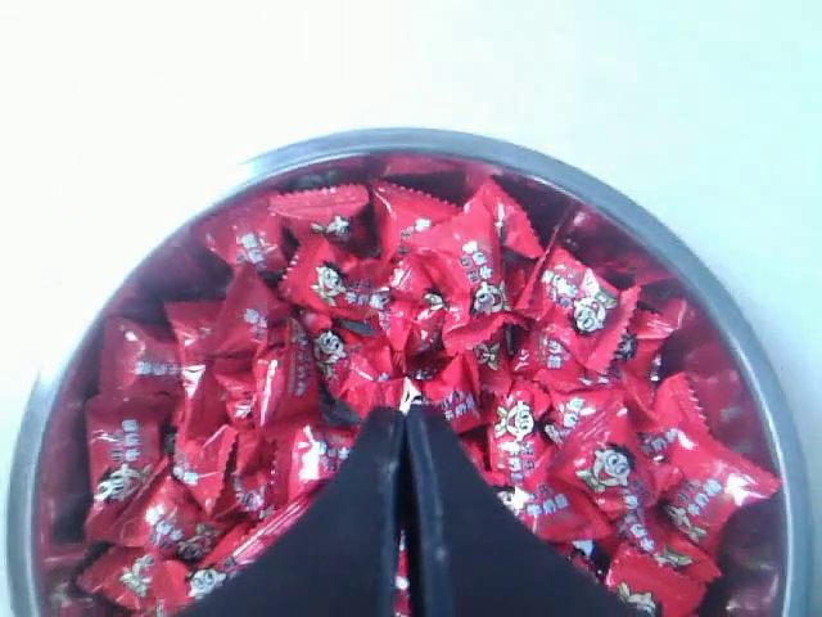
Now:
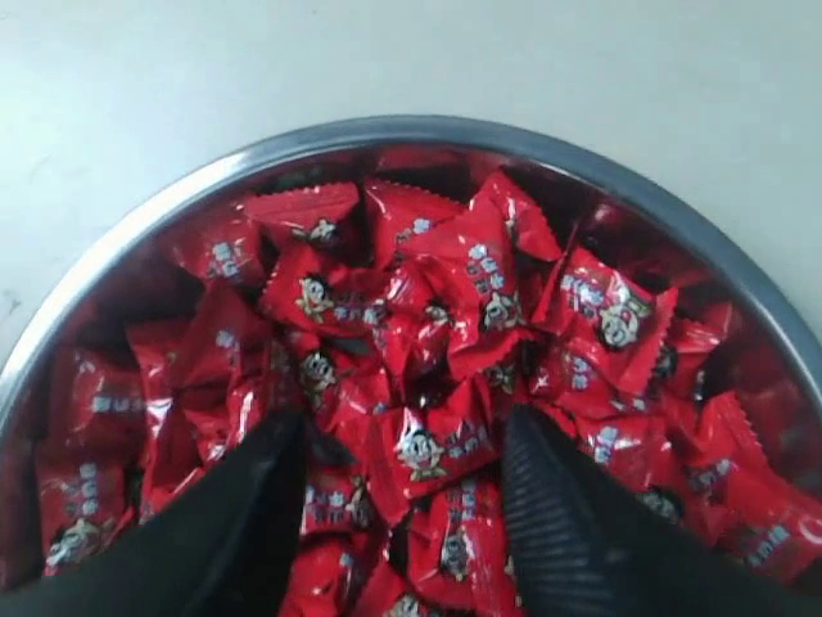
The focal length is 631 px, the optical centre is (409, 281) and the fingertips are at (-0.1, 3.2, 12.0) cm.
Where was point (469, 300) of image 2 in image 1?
[462, 287]
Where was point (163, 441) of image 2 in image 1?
[197, 401]
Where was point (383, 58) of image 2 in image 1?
[390, 77]
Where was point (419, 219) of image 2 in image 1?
[420, 218]
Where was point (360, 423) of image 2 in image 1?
[367, 389]
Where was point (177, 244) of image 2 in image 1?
[211, 233]
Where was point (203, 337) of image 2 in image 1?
[233, 313]
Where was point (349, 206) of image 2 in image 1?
[361, 205]
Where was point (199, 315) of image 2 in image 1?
[229, 295]
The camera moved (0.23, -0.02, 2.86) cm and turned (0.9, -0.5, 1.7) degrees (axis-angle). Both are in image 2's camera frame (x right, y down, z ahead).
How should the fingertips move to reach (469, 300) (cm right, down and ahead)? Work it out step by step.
In image 1: (462, 287)
Lens distortion: small
Without the rotation = (462, 287) rotated by (-0.9, 0.5, -1.7) degrees = (468, 295)
Parallax in y = 295 - 300 = -5 px, too small to triangulate
Depth by eye ≈ 17.2 cm
Right of the camera = (x - centre x) * depth / focal length = (469 - 409) * 17.2 / 631 = 1.6 cm
Down from the camera = (y - centre y) * depth / focal length = (300 - 281) * 17.2 / 631 = 0.5 cm
From the fingertips = (right, down, depth) - fingertips = (1.6, 0.5, 17.2) - (-0.1, 3.2, 12.0) = (1.7, -2.7, 5.2) cm
Between the fingers? no
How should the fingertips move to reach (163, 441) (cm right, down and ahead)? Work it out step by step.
In image 1: (197, 401)
Lens distortion: small
Without the rotation = (197, 401) rotated by (-0.9, 0.5, -1.7) degrees = (206, 417)
Parallax in x = 206 - 163 = 43 px
Pixels from centre = 206 - 409 = -203 px
Depth = (focal length * move right - pixels from centre * move ahead) / parallax = (631 * 0.23 - (-203) * 2.86) / 43 = (145.13 - (-580.58)) / 43 = 725.71 / 43 = 16.9 cm
Right of the camera = (x - centre x) * depth / focal length = (163 - 409) * 16.9 / 631 = -6.6 cm
Down from the camera = (y - centre y) * depth / focal length = (441 - 281) * 16.9 / 631 = 4.3 cm
From the fingertips = (right, down, depth) - fingertips = (-6.6, 4.3, 16.9) - (-0.1, 3.2, 12.0) = (-6.5, 1.1, 4.9) cm
Between the fingers? no
